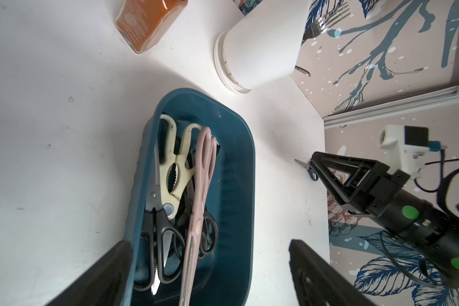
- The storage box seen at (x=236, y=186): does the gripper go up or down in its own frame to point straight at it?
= down
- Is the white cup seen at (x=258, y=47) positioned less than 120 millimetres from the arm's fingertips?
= No
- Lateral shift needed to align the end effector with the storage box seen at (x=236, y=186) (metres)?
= right 0.040
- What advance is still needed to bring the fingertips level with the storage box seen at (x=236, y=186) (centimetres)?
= 15.6
